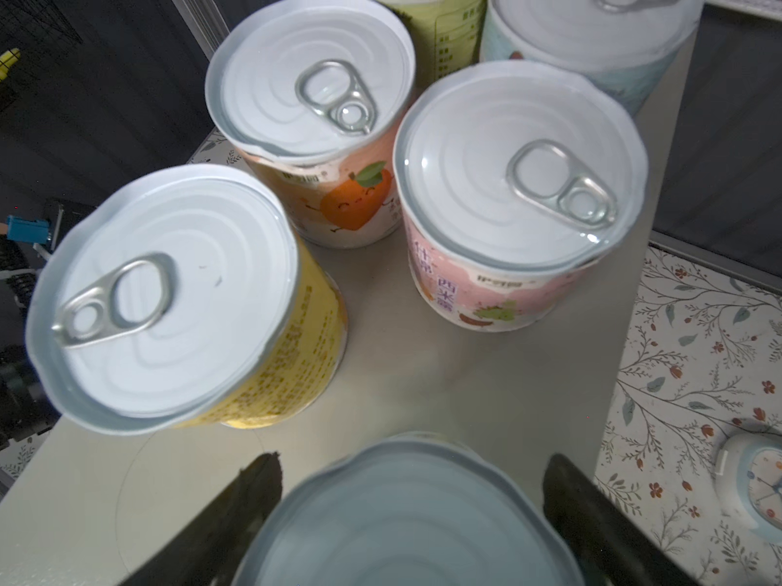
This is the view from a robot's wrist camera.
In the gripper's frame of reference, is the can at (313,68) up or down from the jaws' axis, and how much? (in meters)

0.10 m up.

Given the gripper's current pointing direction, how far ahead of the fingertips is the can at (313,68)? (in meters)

0.08 m.

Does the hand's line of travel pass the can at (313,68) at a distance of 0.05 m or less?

No.

